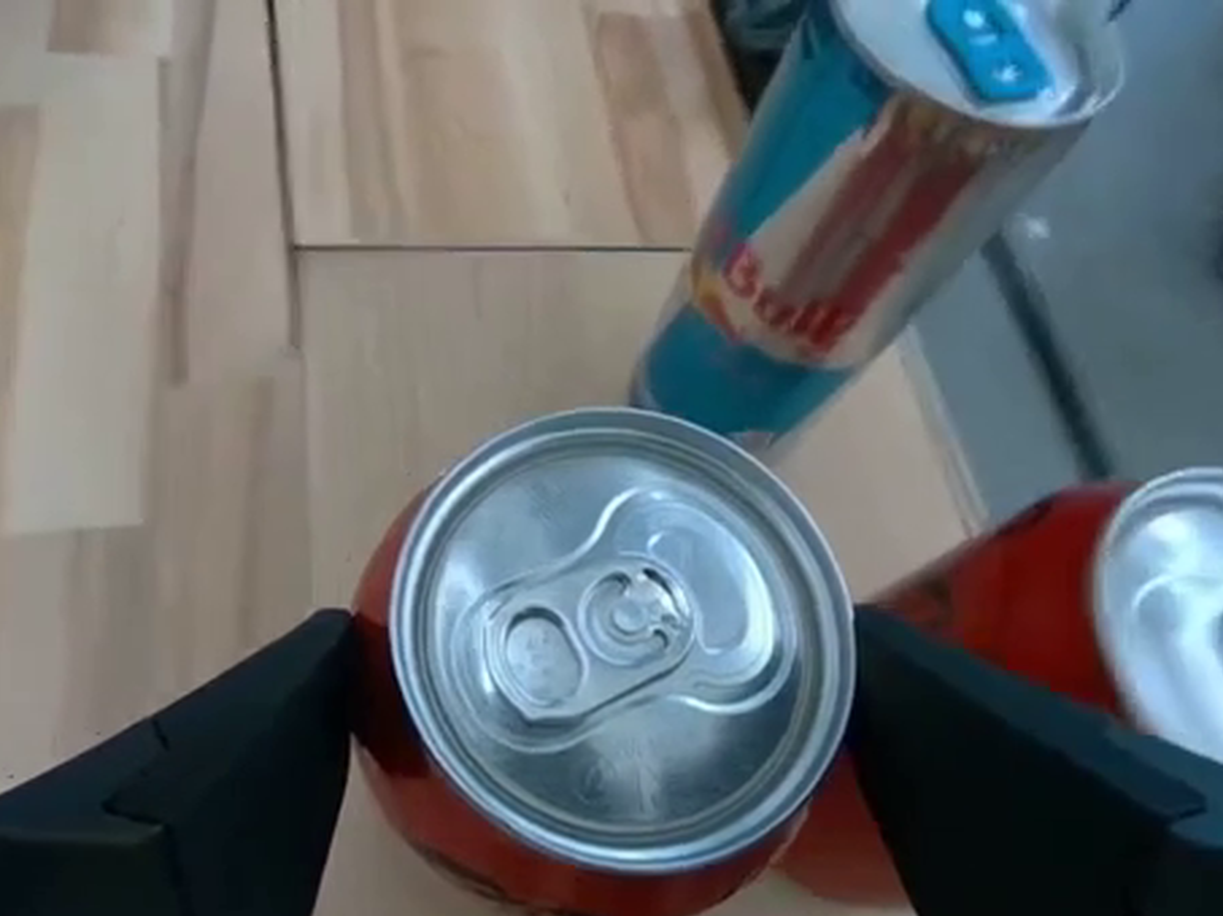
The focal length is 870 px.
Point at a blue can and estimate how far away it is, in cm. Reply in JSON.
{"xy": [854, 231], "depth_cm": 16.0}
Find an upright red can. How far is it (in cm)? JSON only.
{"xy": [598, 674], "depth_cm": 9.4}
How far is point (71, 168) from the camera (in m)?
0.318
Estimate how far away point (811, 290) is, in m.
0.176
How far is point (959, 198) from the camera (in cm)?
14.9
